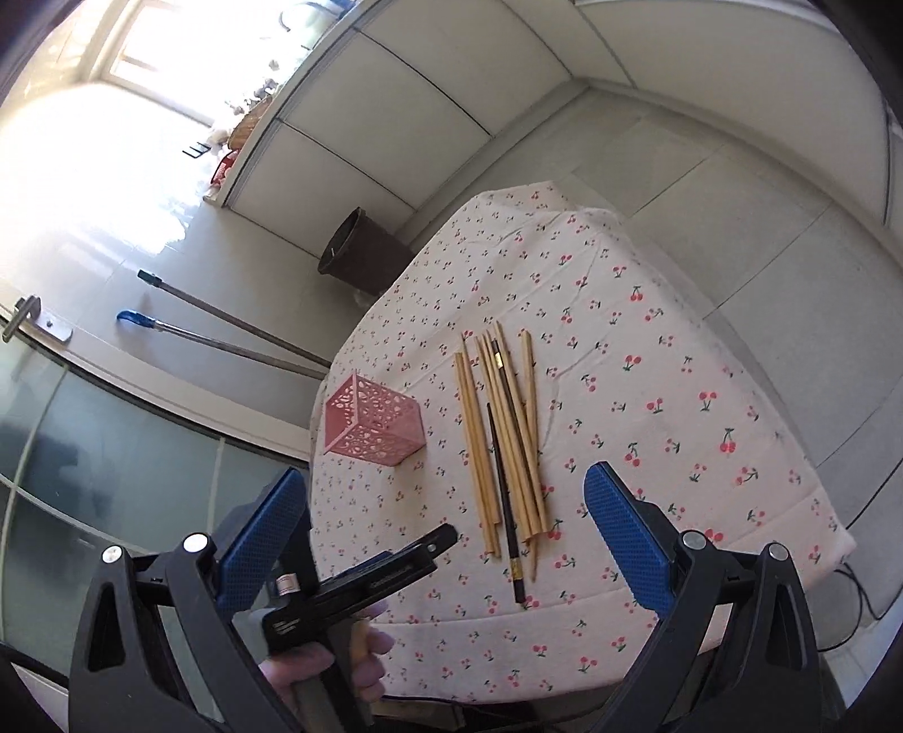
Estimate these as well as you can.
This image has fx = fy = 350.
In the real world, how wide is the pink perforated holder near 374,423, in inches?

5.0 inches or so.

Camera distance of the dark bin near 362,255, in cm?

Roughly 102.4 centimetres.

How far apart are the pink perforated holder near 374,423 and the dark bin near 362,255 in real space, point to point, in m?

Approximately 0.802 metres.

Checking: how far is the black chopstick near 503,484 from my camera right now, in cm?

Its depth is about 30.1 centimetres.

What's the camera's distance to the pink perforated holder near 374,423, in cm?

Close to 36.7 centimetres.

